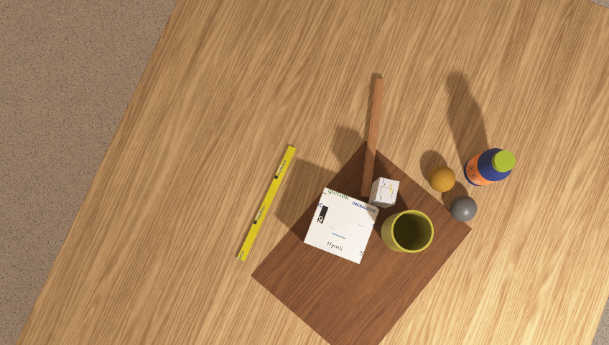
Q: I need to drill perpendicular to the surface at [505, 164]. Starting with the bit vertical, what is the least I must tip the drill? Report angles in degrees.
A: 0
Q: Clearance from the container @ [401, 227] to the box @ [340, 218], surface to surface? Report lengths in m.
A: 0.019
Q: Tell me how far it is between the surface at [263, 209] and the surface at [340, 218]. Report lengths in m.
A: 0.133
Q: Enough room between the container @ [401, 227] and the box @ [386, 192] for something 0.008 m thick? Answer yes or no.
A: Yes
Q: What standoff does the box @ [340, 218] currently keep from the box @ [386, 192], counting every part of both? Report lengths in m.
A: 0.005
